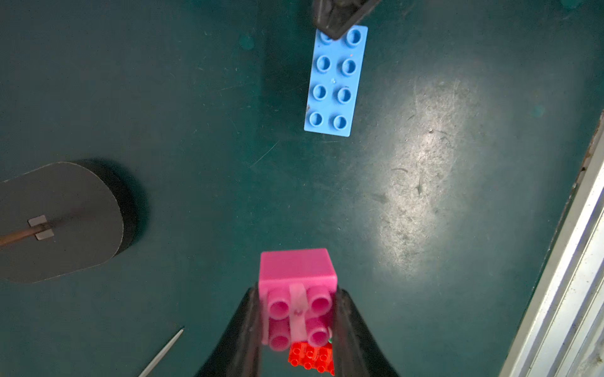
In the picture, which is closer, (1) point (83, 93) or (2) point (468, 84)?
(2) point (468, 84)

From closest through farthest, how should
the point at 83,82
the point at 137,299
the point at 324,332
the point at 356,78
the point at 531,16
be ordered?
the point at 324,332, the point at 356,78, the point at 531,16, the point at 83,82, the point at 137,299

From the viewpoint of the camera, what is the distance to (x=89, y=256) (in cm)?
24.8

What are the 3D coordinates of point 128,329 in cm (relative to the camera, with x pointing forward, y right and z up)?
(29.1, -23.7, -18.9)

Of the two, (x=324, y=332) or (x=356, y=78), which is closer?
(x=324, y=332)

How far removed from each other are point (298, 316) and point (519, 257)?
11.09 inches

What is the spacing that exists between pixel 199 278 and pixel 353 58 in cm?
27.8

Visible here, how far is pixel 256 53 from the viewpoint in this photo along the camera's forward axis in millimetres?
204

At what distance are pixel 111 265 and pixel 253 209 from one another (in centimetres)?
20.5

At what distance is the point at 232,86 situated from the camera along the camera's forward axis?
0.213 metres

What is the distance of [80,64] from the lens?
0.219 metres

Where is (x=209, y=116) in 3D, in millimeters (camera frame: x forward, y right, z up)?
(221, -94, 66)

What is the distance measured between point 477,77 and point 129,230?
39.3 centimetres

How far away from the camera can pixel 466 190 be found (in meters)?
0.218

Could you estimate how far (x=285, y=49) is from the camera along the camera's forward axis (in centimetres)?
20.1

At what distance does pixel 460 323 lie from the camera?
0.251 m

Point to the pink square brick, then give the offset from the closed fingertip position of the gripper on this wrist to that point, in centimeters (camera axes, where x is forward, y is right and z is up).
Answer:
(295, 266), offset (-1.2, -0.2, 2.0)

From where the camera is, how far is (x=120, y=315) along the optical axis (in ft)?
0.942
